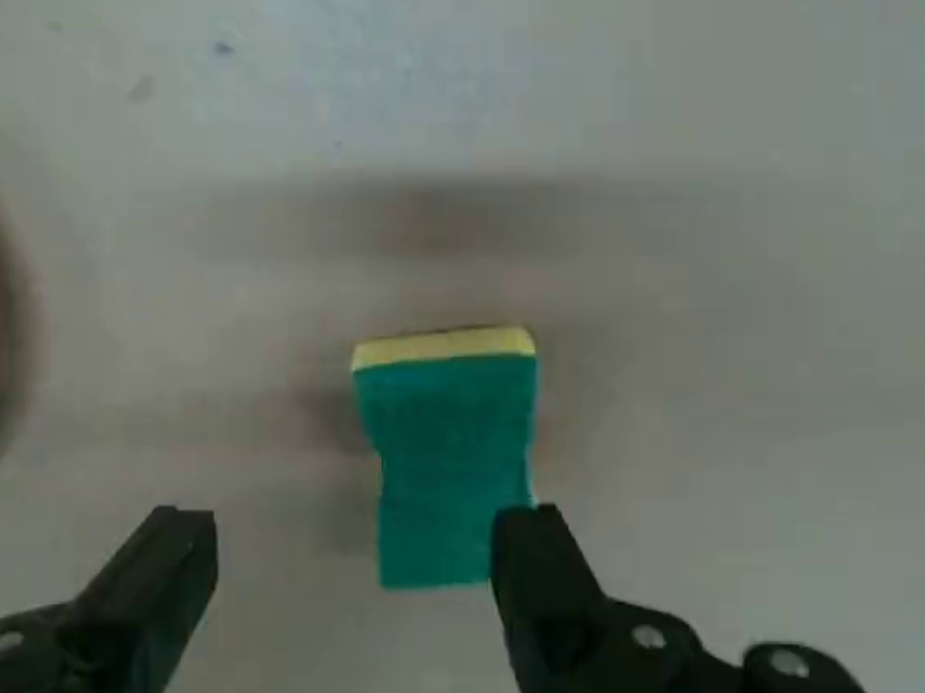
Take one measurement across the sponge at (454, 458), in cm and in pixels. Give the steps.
Actual span: about 10.5 cm
Opposite edges: (440, 333), (468, 583)
Span in the image = sqrt((468 - 440)^2 + (583 - 333)^2) = 252 px
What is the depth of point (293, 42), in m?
0.235
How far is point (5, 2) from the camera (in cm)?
23.2
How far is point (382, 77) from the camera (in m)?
0.238
